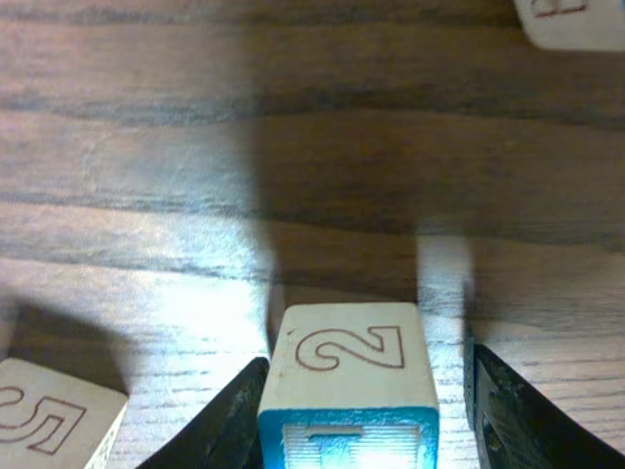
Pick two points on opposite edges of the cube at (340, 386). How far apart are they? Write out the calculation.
Physical size ≈ 2.9 cm
Opposite edges: (266, 386), (434, 386)
Size in pixels = 434 − 266 = 168 px
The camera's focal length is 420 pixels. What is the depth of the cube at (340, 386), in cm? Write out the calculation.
Depth = focal length × physical size / size in pixels = 420 × 2.9 / 168 = 7.2 cm
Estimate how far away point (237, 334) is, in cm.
9.8
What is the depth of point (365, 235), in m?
0.088
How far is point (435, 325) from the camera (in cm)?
9.7
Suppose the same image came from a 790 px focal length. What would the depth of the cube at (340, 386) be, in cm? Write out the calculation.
Depth = focal length × physical size / size in pixels = 790 × 2.9 / 168 = 13.6 cm
